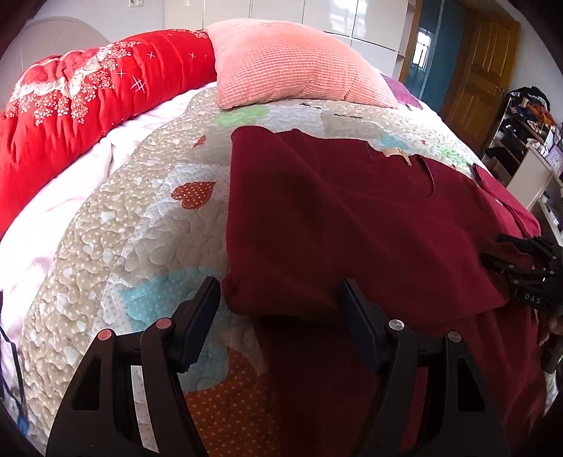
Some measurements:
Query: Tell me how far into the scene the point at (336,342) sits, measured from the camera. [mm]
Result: 113 millimeters
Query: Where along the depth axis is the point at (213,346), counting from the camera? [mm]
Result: 116 millimeters
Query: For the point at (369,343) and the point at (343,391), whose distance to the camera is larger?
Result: the point at (343,391)
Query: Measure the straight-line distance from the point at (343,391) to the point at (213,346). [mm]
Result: 82 millimeters
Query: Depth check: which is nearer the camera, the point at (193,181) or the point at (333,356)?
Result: the point at (333,356)
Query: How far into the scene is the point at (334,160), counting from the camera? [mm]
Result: 227 millimeters
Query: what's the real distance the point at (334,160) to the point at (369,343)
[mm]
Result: 200 millimeters
